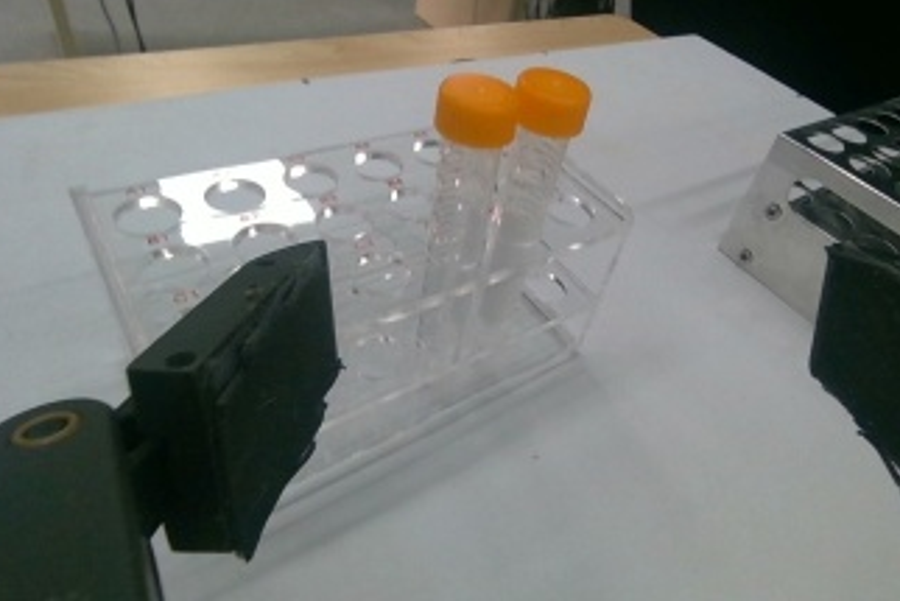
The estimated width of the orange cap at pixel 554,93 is 18 millimeters.
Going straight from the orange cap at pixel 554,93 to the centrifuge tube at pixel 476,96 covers 23 millimeters.
